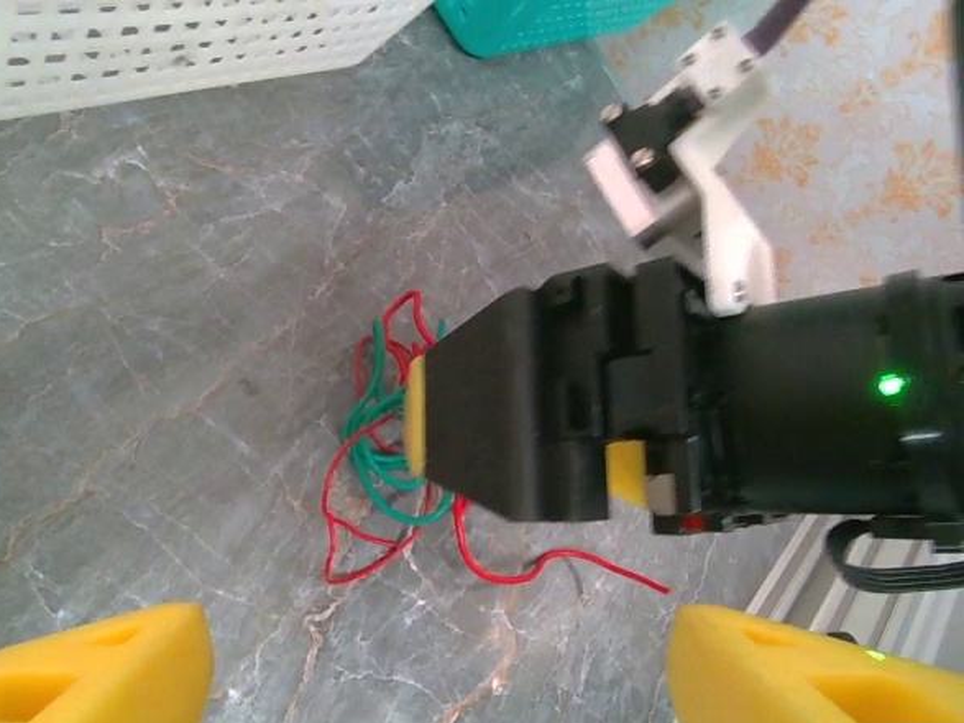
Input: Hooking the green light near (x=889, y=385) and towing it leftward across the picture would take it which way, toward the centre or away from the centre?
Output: Toward the centre.
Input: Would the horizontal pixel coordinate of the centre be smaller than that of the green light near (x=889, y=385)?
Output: Yes.
